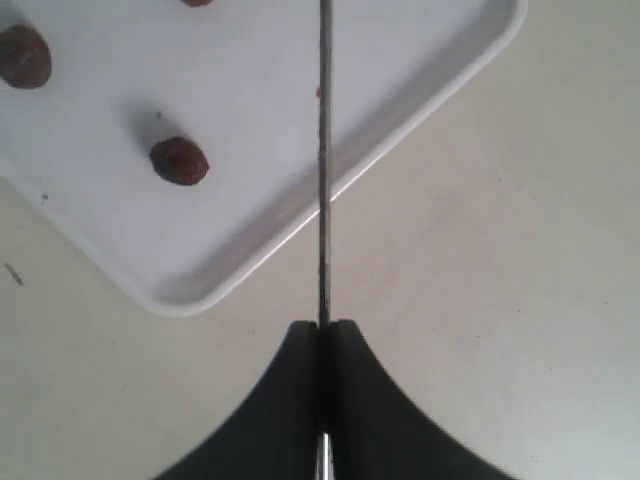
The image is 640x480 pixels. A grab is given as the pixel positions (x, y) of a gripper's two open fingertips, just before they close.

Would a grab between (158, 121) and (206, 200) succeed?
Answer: Yes

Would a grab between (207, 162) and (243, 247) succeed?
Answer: No

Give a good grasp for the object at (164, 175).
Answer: [[159, 117], [205, 203]]

